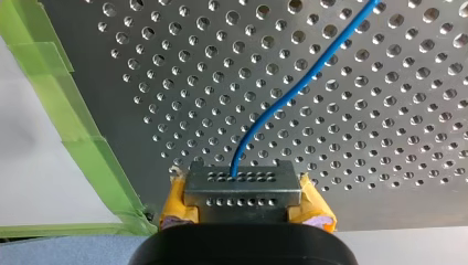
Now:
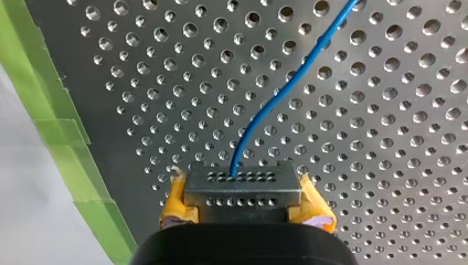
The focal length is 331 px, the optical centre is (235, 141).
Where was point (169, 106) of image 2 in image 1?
[155, 19]
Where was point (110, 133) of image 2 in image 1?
[94, 56]
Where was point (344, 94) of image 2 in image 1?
out of view
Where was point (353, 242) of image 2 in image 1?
[357, 171]
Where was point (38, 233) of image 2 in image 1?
[28, 181]
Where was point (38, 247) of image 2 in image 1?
[30, 197]
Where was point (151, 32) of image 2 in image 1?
out of view
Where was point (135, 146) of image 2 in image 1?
[121, 71]
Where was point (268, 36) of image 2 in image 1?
out of view
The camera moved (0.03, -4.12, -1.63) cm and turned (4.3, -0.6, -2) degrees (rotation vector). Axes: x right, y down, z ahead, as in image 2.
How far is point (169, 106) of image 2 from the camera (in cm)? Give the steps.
Match in image 1: (155, 19)
Lens distortion: small
Corrected for the turn = (155, 19) rotated by (-4.3, 0.6, 2) degrees = (164, 44)
Disparity in y = 44 - 106 = -62 px
Pixels from centre = 44 - 141 = -97 px
Depth = (focal length * move down - pixels from centre * move ahead) / disparity = (331 * (-4.12) - (-97) * (-1.63)) / (-62) = (-1363.72 - 158.11) / (-62) = -1521.83 / (-62) = 24.5 cm
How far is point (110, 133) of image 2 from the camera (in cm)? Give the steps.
Match in image 1: (94, 56)
Lens distortion: small
Corrected for the turn = (94, 56) rotated by (-4.3, 0.6, 2) degrees = (103, 78)
Disparity in y = 78 - 133 = -55 px
Pixels from centre = 78 - 141 = -63 px
Depth = (focal length * move down - pixels from centre * move ahead) / disparity = (331 * (-4.12) - (-63) * (-1.63)) / (-55) = (-1363.72 - 102.69) / (-55) = -1466.41 / (-55) = 26.7 cm
